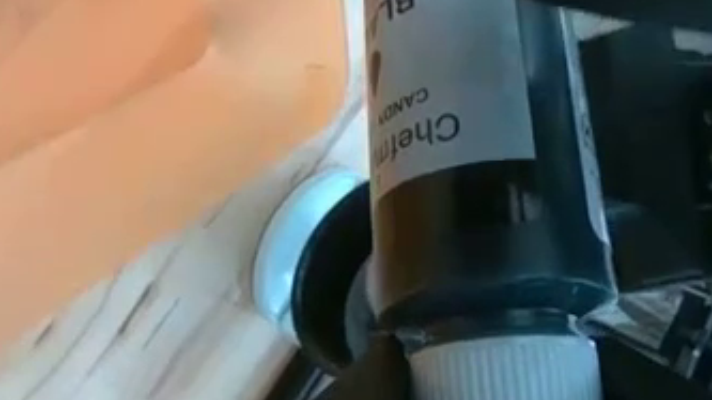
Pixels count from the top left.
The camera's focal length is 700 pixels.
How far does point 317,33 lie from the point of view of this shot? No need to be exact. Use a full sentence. Looking through the camera, point 317,33 is about 0.27 metres away.
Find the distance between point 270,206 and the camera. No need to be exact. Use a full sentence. Point 270,206 appears at a camera distance of 0.39 metres.
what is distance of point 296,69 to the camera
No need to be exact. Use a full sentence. In this image, the depth of point 296,69 is roughly 0.29 metres.
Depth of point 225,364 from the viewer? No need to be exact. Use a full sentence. The z-distance from the camera to point 225,364 is 0.41 metres.
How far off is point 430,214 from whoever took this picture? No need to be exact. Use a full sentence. The distance between the lens and point 430,214 is 0.10 metres.
